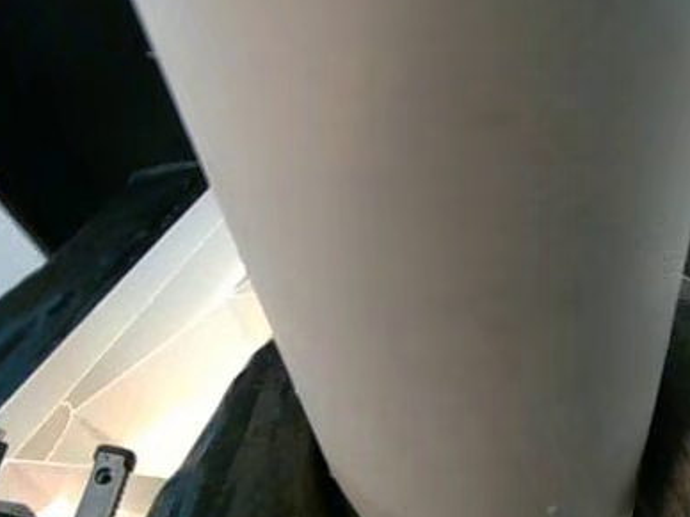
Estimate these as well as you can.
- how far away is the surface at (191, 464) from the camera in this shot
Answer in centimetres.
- 6.4 centimetres
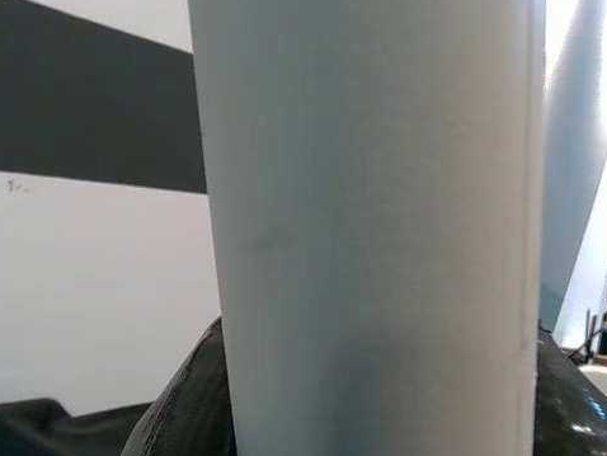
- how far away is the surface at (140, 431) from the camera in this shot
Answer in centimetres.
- 6.3 centimetres
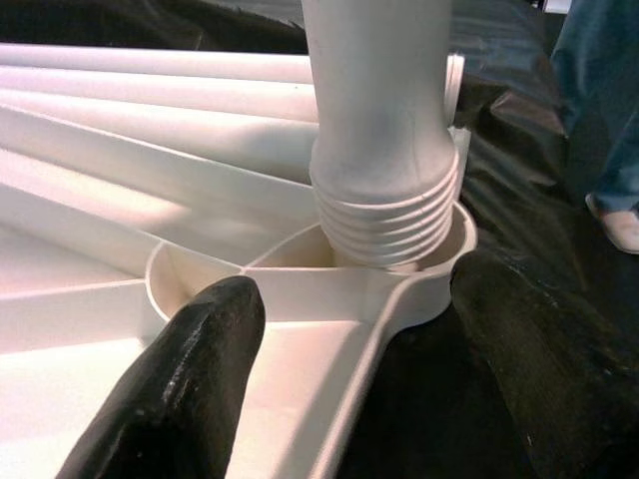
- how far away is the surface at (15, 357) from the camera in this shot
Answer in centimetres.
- 15.8 centimetres
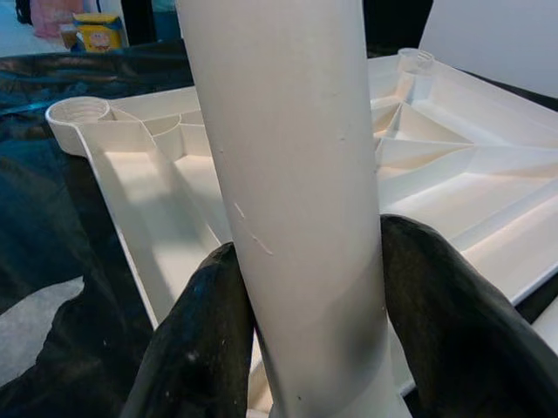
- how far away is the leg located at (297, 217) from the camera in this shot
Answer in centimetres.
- 6.8 centimetres
